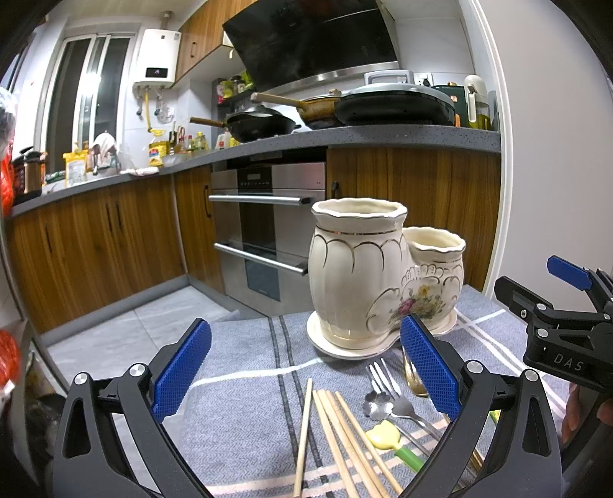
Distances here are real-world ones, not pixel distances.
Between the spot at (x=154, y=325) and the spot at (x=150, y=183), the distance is 789 mm.
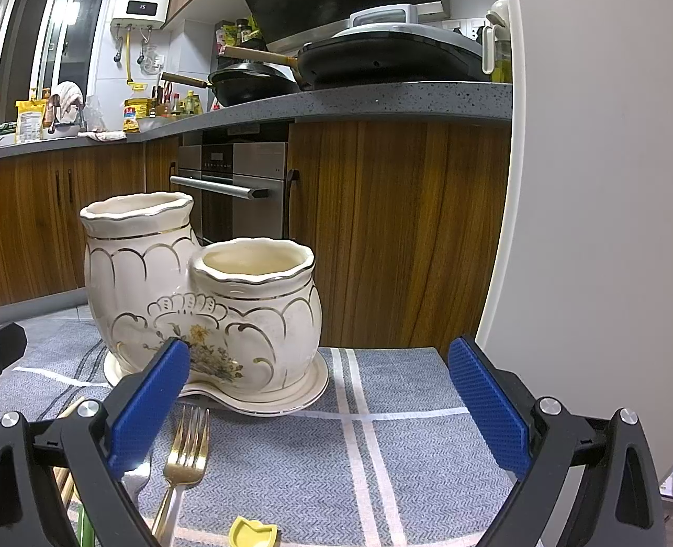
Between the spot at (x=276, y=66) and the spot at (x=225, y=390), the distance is 1304 mm.
